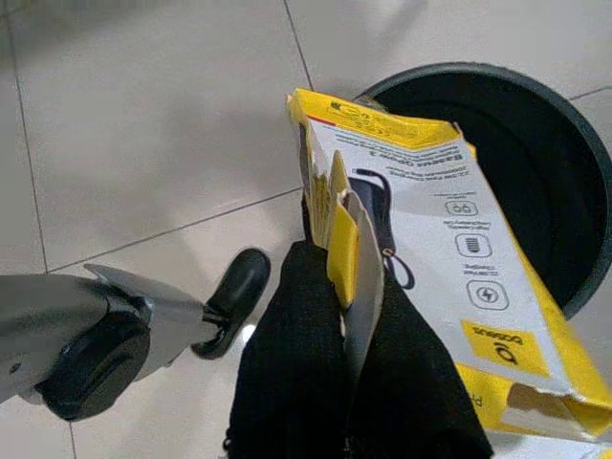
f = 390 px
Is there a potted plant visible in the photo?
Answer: No, there is no potted plant visible.
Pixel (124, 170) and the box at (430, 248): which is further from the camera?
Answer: pixel (124, 170)
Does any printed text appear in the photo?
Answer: Yes, printed text is visible.
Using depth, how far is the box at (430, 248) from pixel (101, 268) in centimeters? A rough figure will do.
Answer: 30
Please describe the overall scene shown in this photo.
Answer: A black gripper holds a torn yellow and white cardboard package above a pale tiled floor. A round black container, apparently a bin, stands open beneath and beside the package. At the left, a grey mechanical part with black components extends into view.
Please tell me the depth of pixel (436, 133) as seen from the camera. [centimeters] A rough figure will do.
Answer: 18
